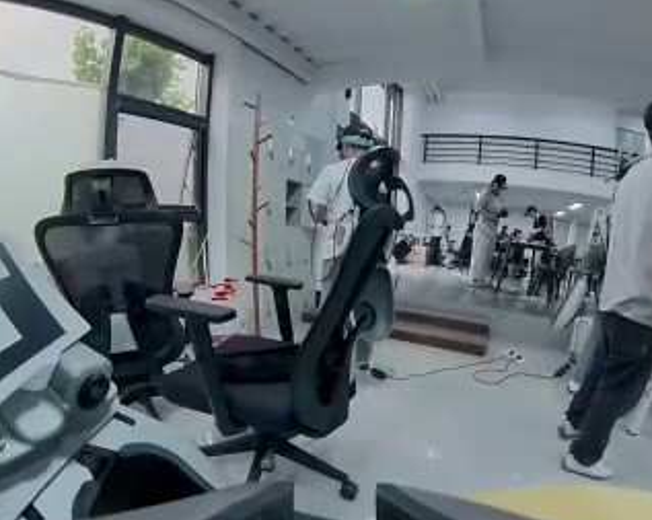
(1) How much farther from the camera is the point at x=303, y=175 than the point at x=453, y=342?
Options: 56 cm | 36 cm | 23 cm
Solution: 56 cm
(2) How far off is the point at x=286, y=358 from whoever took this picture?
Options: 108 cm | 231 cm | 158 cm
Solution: 108 cm
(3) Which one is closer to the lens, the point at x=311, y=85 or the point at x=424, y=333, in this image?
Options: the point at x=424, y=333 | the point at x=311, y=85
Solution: the point at x=424, y=333
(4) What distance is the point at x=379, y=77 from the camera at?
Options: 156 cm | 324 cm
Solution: 324 cm
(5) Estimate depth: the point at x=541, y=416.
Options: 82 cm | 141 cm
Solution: 141 cm
